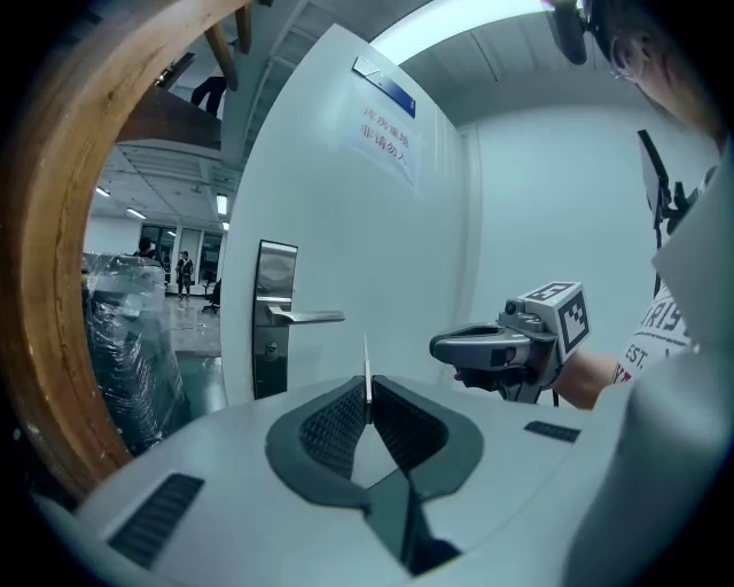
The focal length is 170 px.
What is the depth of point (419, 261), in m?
0.574
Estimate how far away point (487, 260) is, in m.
0.722
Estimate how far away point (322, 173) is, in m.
0.332
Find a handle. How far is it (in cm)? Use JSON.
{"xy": [281, 317], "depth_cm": 26.6}
